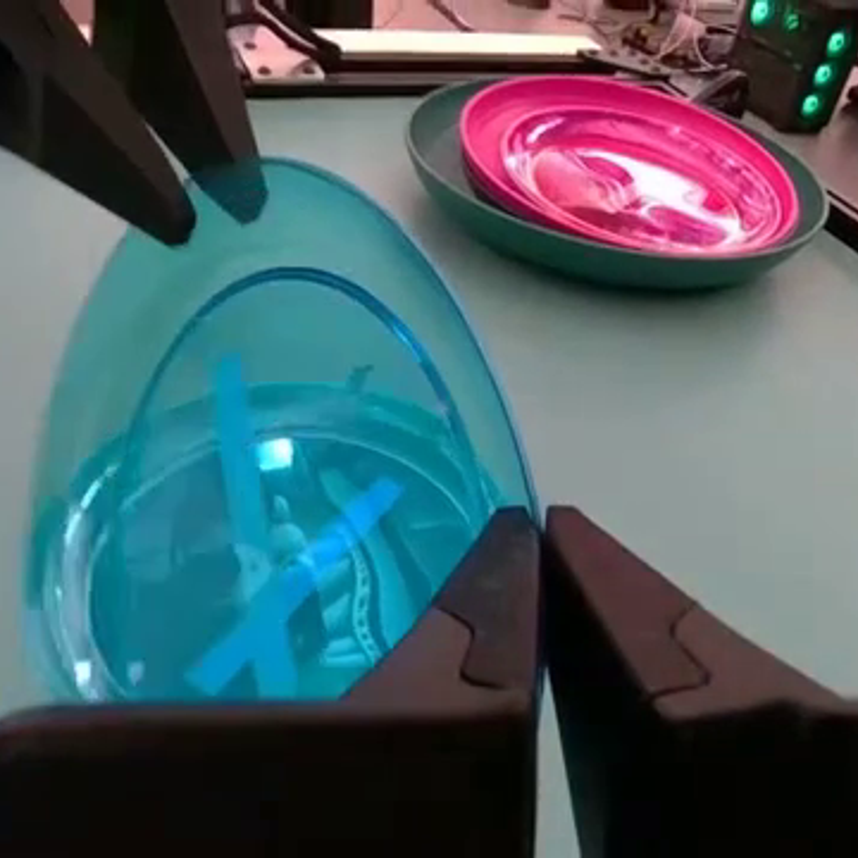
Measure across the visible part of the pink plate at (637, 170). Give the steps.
True size: about 19.7 cm
Opposite edges: (461, 130), (797, 201)
Size in pixels = sqrt((797 - 461)^2 + (201 - 130)^2) = 343 px
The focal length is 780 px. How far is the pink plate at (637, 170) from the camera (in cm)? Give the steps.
Depth = focal length * true size / size in pixels = 780 * 19.7 / 343 = 44.8 cm
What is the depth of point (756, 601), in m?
0.271
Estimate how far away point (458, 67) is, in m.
0.629
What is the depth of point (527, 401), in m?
0.336
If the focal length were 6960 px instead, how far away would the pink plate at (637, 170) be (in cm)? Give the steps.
Depth = focal length * true size / size in pixels = 6960 * 19.7 / 343 = 399.7 cm
